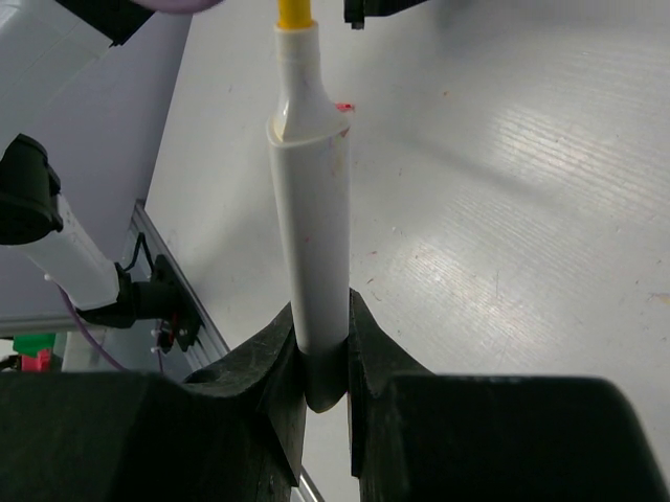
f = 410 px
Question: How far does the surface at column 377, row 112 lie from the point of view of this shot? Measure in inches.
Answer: 15.4 in from the camera.

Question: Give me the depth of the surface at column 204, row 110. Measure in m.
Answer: Its depth is about 0.667 m.

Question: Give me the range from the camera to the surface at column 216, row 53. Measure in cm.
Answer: About 64.7 cm.

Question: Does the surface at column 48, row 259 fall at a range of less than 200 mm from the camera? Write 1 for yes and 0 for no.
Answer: 0

